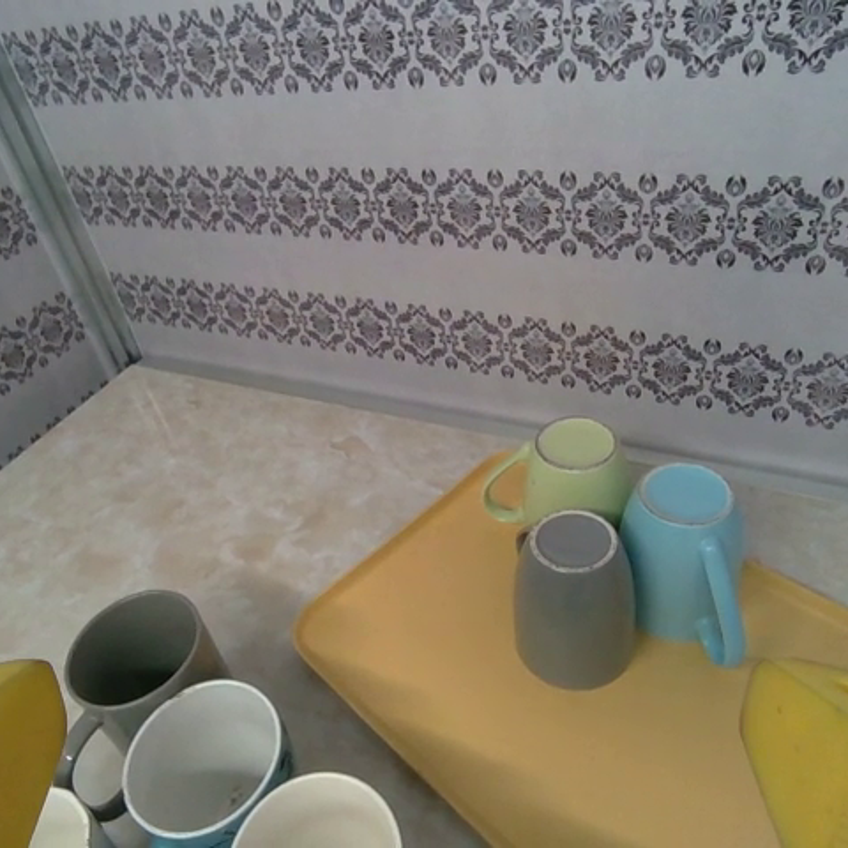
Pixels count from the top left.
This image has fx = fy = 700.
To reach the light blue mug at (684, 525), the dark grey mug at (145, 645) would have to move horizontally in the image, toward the right.
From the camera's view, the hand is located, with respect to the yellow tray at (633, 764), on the left.
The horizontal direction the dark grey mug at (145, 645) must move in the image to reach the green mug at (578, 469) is right.
